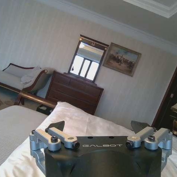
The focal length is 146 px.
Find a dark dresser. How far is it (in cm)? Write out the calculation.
Pixel: (74, 92)
Opposite edges: (49, 84), (99, 101)
Apparent size = √((99 - 49)² + (101 - 84)²) = 53 px
Actual size ≈ 114.7 cm
Depth = focal length × actual size / apparent size = 146 × 114.7 / 53 = 316.0 cm
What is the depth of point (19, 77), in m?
3.403
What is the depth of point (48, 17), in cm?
350.4
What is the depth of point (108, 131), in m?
1.341
